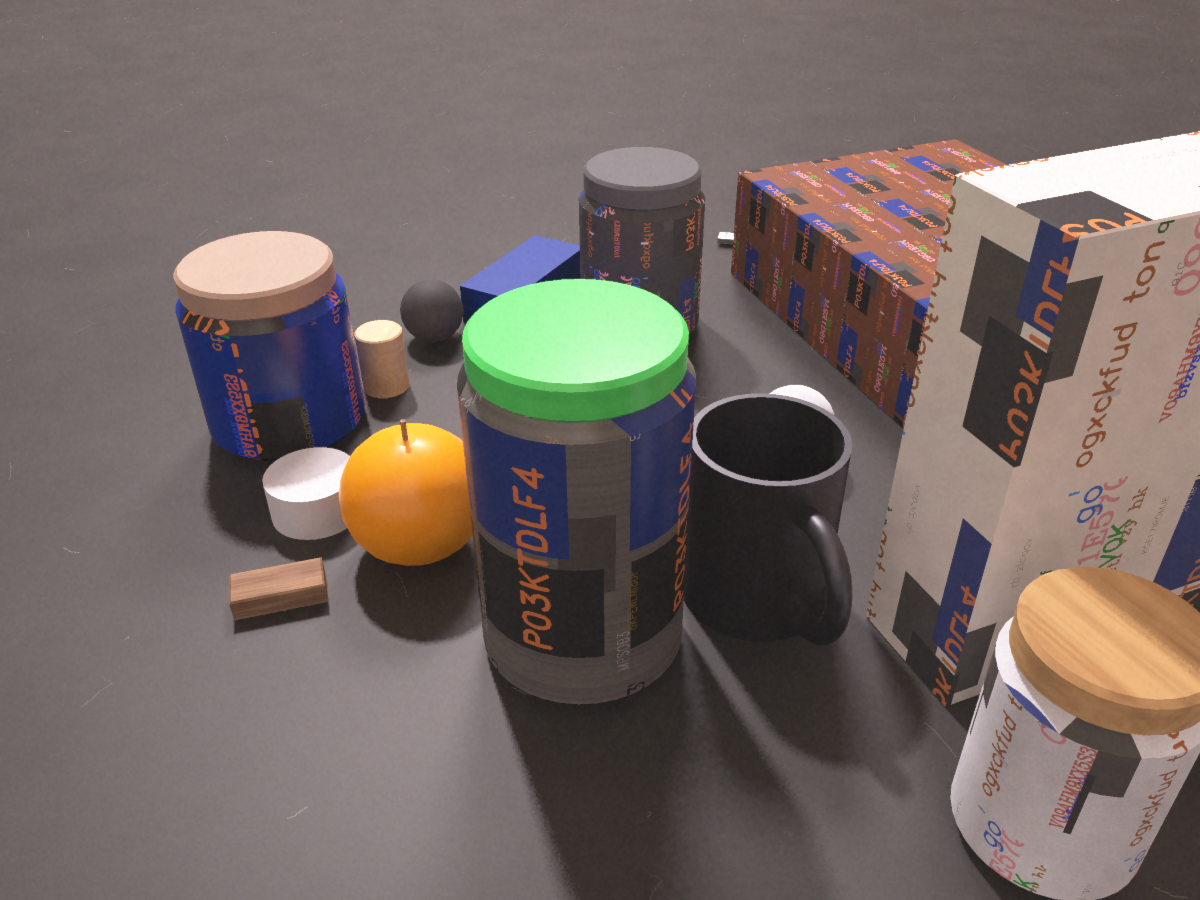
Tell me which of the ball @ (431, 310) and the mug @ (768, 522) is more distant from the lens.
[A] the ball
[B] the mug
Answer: A
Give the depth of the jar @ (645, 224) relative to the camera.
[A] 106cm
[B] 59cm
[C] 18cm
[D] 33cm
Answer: B
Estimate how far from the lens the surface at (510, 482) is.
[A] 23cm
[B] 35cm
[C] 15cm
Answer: B
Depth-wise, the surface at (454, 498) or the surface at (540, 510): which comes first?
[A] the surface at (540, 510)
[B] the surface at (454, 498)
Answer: A
